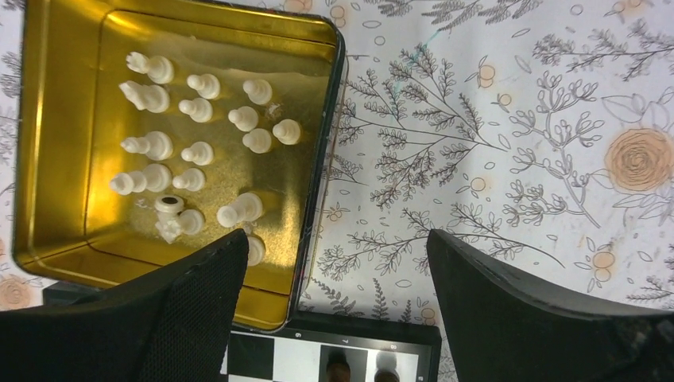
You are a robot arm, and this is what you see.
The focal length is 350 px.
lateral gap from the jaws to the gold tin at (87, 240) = left by 6.8 in
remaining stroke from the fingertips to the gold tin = 1.7 in
